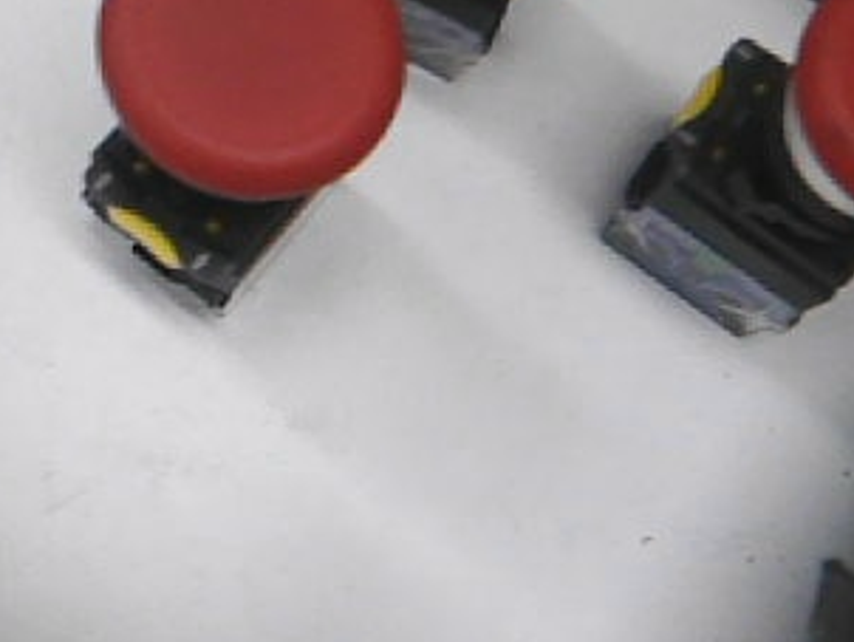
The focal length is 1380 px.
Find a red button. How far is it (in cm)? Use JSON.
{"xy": [250, 38], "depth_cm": 17.0}
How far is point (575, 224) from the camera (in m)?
0.255
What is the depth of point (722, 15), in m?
0.268
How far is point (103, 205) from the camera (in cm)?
20.4
